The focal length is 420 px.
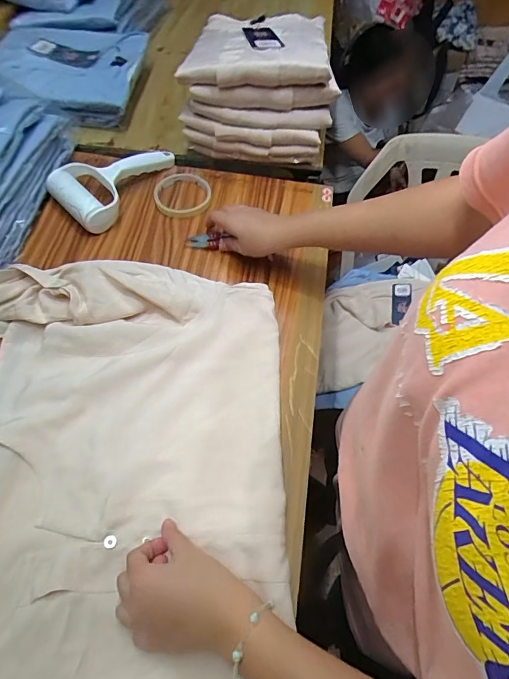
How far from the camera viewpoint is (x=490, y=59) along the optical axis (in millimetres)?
1796

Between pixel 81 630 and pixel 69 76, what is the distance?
767 mm

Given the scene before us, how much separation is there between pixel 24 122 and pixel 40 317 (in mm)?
272

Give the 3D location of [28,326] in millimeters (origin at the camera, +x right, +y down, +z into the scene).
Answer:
(-273, -16, 504)

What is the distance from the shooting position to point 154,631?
1.081ft

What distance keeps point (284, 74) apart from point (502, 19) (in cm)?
185.1

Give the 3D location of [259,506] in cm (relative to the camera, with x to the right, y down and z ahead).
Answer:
(0.5, 16.7, 41.9)

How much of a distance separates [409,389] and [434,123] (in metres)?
1.589

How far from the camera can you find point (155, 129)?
71.1 cm

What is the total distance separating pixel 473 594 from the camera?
0.157 meters

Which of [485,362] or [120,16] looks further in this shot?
[120,16]

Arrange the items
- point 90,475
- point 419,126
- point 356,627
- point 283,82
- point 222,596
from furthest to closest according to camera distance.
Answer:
point 419,126, point 283,82, point 356,627, point 90,475, point 222,596

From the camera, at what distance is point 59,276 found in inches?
20.58

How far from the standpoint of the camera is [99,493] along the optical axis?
0.425 metres

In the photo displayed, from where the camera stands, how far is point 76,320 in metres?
0.506

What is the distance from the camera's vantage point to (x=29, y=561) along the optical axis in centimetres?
39.1

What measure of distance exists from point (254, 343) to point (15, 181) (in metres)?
0.380

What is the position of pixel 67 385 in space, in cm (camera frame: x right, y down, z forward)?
(-21.1, 5.2, 47.1)

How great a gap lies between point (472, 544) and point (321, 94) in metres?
0.606

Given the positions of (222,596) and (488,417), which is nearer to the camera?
(488,417)

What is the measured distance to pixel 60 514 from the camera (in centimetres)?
41.3

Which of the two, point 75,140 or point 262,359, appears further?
point 75,140

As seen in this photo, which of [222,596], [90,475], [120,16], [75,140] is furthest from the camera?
[120,16]
